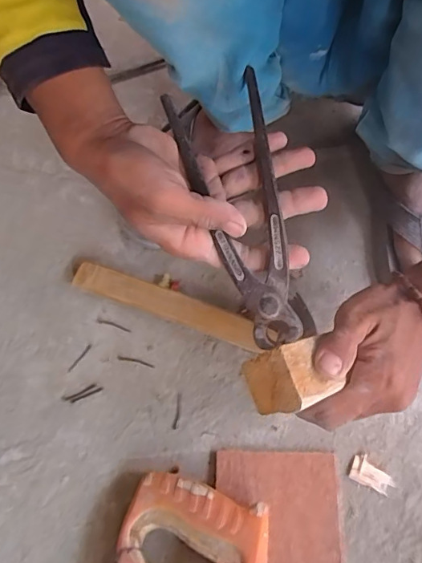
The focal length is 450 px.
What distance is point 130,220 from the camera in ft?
0.949

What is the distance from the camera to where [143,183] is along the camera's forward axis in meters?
0.273

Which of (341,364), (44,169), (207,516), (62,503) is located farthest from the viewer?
(44,169)

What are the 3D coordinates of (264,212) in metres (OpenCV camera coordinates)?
(0.038, -0.050, 0.310)

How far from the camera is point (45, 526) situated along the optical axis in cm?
41.6

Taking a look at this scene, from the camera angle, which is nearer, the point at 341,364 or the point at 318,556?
the point at 341,364

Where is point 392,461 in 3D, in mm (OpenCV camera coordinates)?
(162, 155, 421)

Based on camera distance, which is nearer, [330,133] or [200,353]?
[200,353]

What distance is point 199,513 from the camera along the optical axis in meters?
0.383

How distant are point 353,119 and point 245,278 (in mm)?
343

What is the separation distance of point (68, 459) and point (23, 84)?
0.313 metres

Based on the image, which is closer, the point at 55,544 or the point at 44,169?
the point at 55,544

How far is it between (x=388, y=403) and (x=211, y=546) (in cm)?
17.4

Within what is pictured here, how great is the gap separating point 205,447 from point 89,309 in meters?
0.173

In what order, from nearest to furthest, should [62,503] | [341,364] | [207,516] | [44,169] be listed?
[341,364], [207,516], [62,503], [44,169]

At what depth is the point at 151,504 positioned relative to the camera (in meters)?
0.390

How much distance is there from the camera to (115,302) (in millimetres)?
475

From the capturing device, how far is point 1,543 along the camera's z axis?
41.4cm

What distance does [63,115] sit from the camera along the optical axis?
0.295 metres

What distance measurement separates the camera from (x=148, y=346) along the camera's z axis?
45.9 cm

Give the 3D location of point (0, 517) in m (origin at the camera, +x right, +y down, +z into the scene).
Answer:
(-0.171, 0.189, 0.421)

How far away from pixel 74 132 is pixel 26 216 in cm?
24.7

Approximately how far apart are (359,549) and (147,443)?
195mm
